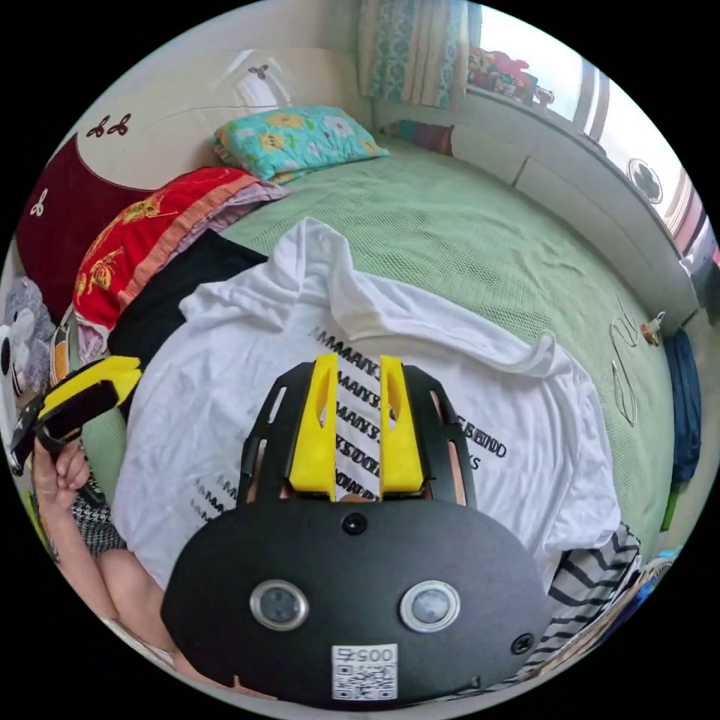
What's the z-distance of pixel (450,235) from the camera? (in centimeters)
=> The camera is 32.2 cm from pixel (450,235).
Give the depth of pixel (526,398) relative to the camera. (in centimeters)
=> I'd estimate 18.3 cm.
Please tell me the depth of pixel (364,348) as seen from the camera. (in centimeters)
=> Close to 21.6 cm.
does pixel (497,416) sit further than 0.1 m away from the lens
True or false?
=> true
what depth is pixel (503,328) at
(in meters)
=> About 0.225 m.
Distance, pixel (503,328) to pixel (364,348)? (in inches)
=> That's roughly 7.0 in.
